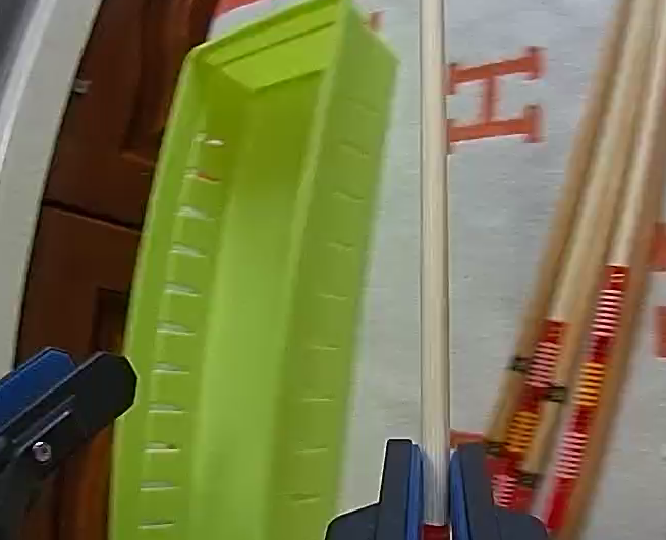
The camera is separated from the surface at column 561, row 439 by 18.9 centimeters.
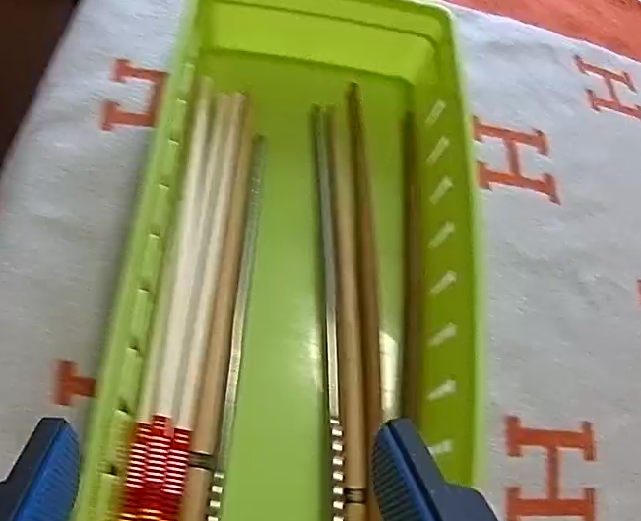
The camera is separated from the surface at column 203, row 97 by 25.8 centimeters.
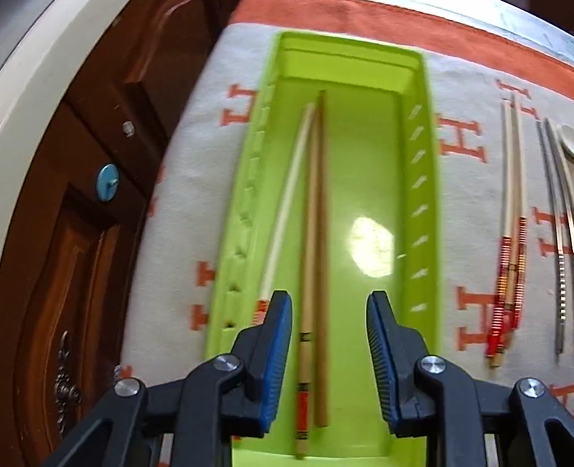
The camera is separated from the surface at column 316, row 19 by 28.5 centimeters.
